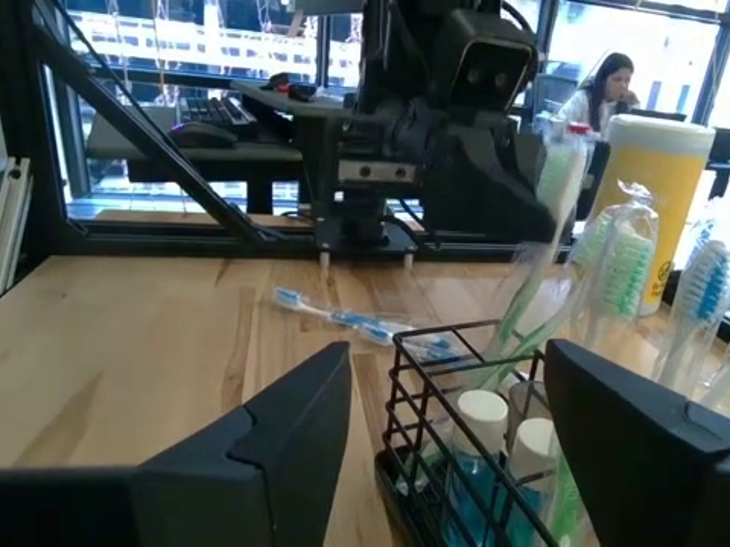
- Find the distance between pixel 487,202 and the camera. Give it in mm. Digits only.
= 247
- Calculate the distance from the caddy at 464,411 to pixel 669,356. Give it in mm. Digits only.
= 85
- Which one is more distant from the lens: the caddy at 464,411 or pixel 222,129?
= pixel 222,129
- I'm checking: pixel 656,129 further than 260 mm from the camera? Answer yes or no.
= yes
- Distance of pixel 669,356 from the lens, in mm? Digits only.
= 173
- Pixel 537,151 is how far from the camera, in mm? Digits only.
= 263
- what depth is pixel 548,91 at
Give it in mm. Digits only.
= 3339
